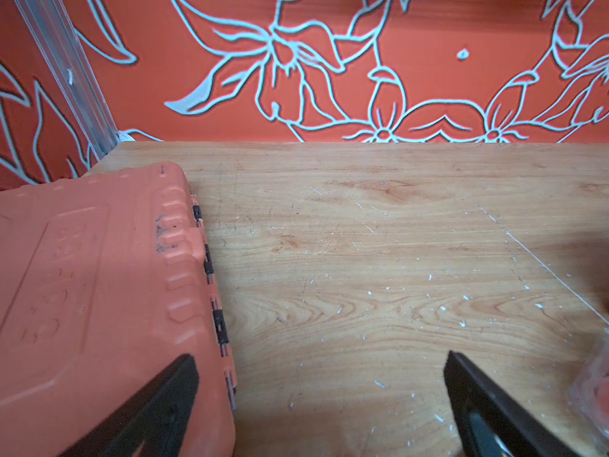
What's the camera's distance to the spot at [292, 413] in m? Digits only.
0.165
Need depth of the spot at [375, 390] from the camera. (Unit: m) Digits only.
0.173
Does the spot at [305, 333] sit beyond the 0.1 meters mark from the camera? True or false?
True.
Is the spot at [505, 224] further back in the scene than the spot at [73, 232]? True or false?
True.
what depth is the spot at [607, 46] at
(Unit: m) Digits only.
0.410
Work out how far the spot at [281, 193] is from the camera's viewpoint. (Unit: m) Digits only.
0.345
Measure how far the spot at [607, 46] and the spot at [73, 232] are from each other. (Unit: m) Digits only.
0.797
